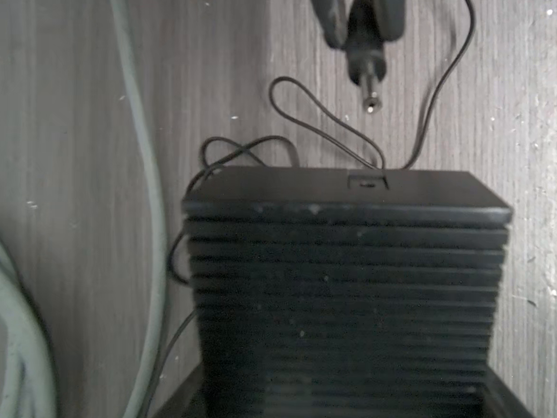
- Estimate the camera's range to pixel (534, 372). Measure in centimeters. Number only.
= 12.8
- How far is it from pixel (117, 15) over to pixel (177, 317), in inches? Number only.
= 5.9
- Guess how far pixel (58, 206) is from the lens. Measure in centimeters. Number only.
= 20.0
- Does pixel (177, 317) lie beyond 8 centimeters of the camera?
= Yes.
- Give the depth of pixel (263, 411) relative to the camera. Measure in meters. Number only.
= 0.083
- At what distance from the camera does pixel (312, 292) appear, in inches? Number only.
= 2.7
